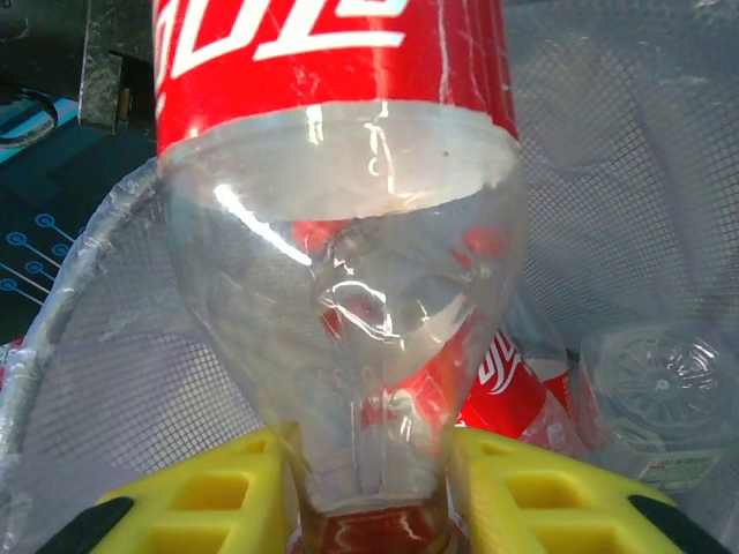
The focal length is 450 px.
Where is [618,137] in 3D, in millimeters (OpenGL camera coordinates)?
(96, 56, -174)

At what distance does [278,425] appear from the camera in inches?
2.90

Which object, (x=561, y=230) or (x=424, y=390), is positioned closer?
(x=424, y=390)

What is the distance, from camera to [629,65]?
0.496 ft

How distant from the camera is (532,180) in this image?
0.690 ft

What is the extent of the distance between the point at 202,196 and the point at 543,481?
0.233 feet

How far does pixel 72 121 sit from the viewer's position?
454 millimetres

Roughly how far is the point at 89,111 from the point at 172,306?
0.08 m

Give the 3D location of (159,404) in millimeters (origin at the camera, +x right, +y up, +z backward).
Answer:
(-82, -48, -175)

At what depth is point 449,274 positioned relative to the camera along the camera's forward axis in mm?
77

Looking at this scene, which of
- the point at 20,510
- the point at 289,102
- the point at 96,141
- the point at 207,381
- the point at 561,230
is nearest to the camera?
the point at 289,102

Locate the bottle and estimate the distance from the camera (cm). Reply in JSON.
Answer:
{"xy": [346, 289], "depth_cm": 6.9}

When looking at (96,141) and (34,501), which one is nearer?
(34,501)

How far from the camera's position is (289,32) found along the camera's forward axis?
63mm

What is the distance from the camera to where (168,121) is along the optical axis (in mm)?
75

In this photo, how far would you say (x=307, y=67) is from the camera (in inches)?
2.49

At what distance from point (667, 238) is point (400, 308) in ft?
0.55

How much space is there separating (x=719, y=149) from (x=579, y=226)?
0.233 feet
